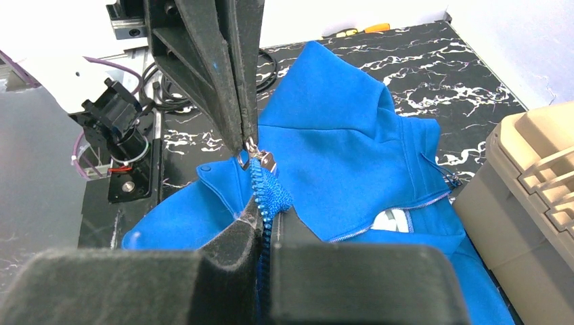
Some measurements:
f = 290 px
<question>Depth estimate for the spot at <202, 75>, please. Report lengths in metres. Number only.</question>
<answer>0.153</answer>
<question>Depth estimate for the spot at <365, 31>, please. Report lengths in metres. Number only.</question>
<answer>0.732</answer>
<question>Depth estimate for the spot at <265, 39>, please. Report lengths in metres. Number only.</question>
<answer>0.763</answer>
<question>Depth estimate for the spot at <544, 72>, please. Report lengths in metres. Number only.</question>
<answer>0.557</answer>
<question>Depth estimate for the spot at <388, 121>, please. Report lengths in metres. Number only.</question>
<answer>0.483</answer>
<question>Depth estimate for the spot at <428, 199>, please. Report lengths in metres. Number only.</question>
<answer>0.436</answer>
